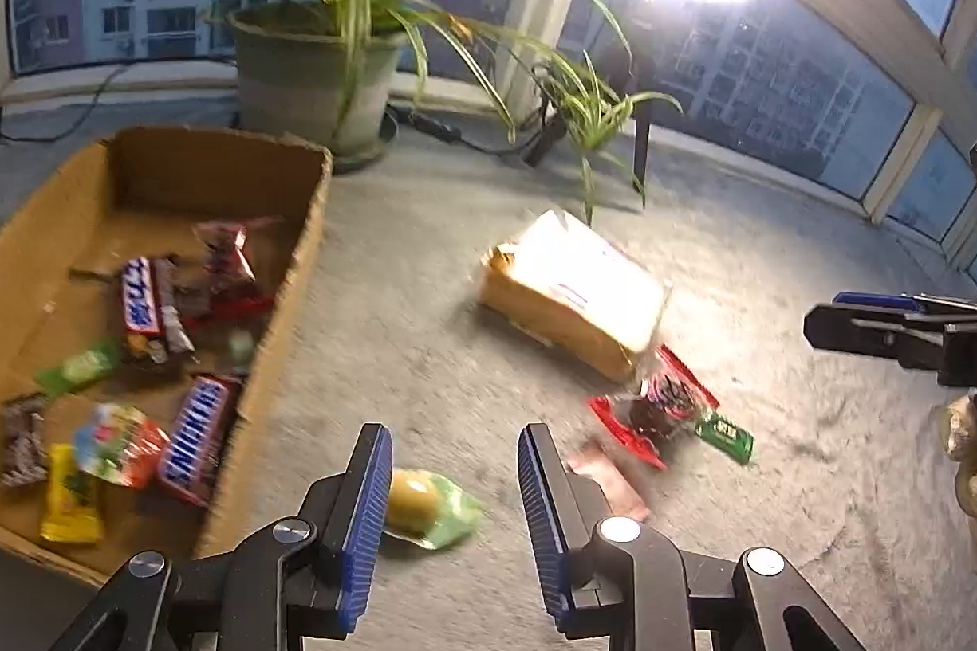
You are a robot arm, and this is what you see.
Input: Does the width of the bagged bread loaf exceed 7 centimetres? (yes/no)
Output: Yes.
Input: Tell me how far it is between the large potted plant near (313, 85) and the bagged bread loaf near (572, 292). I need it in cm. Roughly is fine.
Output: About 23 centimetres.
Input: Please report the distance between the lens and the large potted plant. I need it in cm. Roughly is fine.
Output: About 32 centimetres.
